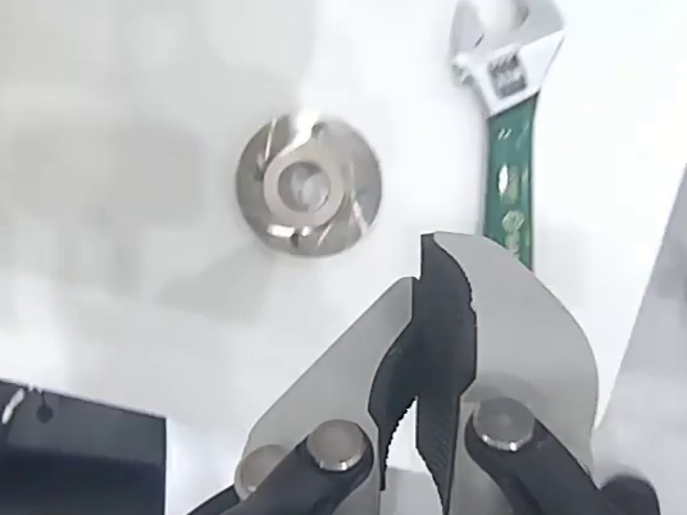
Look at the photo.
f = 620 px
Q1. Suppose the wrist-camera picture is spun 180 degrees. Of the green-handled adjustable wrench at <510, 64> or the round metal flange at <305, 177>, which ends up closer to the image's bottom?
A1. the green-handled adjustable wrench

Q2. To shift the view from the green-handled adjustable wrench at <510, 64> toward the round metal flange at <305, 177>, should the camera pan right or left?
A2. left

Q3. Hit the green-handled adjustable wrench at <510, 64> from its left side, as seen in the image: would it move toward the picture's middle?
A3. no

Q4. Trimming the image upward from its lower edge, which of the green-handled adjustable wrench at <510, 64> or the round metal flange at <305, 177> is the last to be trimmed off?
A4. the green-handled adjustable wrench

